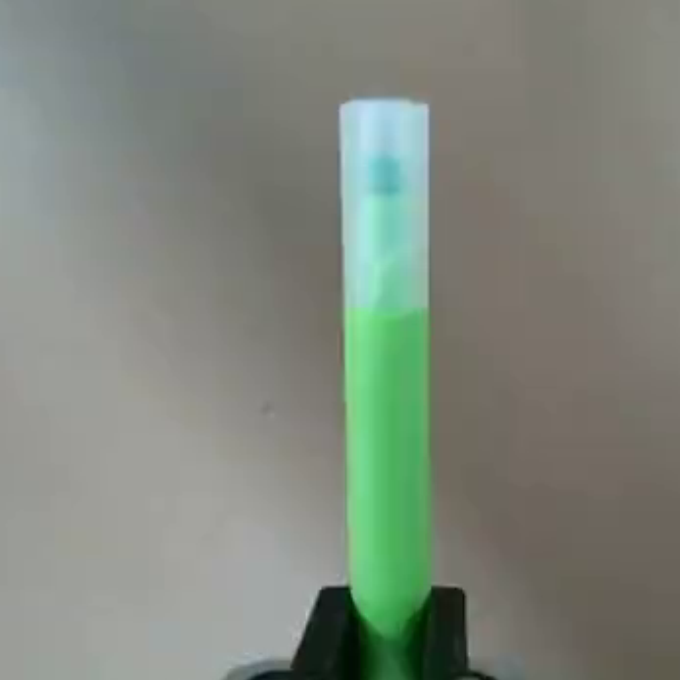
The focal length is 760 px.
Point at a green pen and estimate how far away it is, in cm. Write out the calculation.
Pixel: (387, 410)
Opposite edges: (346, 442), (428, 441)
Size in the image = √((428 - 346)² + (442 - 441)²) = 82 px
Actual size ≈ 1.5 cm
Distance from the camera = focal length · actual size / size in the image = 760 · 1.5 / 82 = 13.9 cm
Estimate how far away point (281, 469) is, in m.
0.357
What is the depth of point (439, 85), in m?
0.336
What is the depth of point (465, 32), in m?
0.333
